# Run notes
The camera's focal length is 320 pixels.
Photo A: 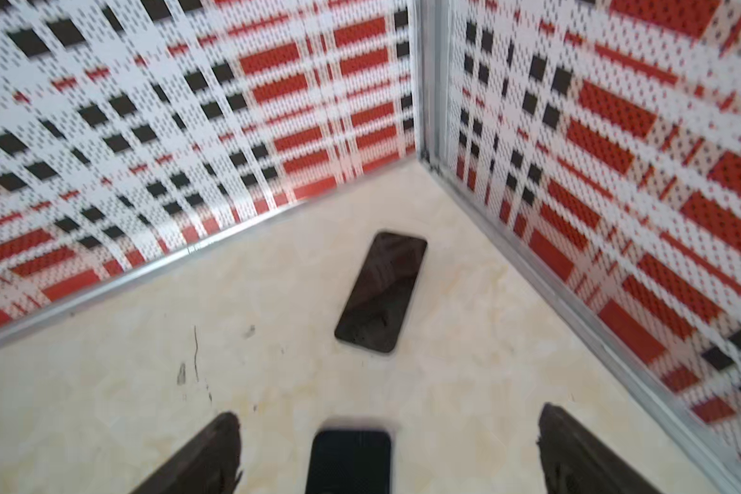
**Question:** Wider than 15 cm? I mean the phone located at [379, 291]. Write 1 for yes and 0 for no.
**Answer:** 0

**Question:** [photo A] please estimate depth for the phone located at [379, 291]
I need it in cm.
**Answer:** Somewhere near 35.2 cm.

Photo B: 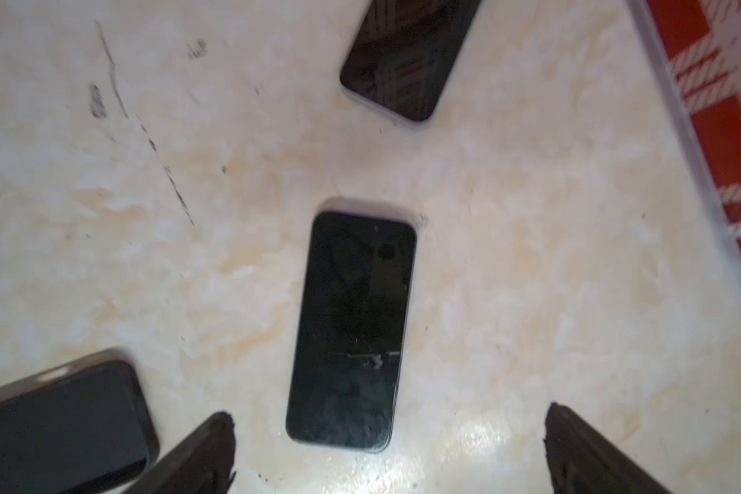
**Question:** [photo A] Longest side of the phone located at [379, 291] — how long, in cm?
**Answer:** About 13.8 cm.

